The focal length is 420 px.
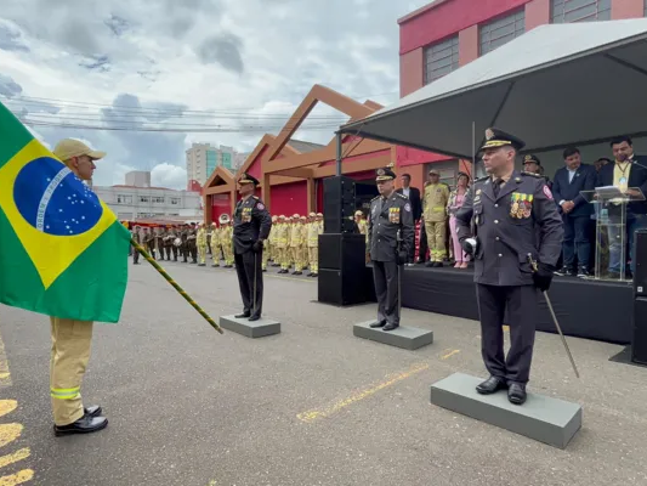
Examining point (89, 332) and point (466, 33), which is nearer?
point (89, 332)

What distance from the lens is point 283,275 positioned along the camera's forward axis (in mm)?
12917

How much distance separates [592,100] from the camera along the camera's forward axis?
25.6ft

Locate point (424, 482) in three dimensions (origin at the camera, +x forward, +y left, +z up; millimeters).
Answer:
(2242, -535, -1279)

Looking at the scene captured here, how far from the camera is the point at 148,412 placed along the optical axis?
3053mm

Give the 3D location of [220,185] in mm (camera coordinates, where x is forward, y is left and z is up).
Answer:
(25778, 6457, 3593)

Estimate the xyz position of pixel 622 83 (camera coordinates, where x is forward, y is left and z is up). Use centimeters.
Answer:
(705, -492, 263)

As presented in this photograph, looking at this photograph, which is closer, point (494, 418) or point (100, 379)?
point (494, 418)

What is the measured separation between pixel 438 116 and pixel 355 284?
12.5 ft

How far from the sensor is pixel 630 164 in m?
5.57

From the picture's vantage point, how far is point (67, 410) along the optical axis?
2.67m

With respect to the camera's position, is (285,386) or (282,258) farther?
(282,258)

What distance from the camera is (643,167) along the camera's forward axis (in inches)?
214

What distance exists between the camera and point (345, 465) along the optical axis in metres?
2.39

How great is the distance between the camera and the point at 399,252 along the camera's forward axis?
5.02 m

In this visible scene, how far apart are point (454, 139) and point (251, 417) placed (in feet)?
27.6

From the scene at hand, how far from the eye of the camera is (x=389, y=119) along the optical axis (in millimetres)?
7970

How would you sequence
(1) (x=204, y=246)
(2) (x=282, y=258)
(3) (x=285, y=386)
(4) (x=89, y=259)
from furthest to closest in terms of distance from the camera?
1. (1) (x=204, y=246)
2. (2) (x=282, y=258)
3. (3) (x=285, y=386)
4. (4) (x=89, y=259)

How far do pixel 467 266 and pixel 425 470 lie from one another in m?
5.87

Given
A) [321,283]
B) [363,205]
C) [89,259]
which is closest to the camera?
[89,259]

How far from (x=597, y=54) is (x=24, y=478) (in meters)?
6.38

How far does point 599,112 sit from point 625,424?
23.8 ft

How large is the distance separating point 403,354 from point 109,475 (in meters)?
2.98
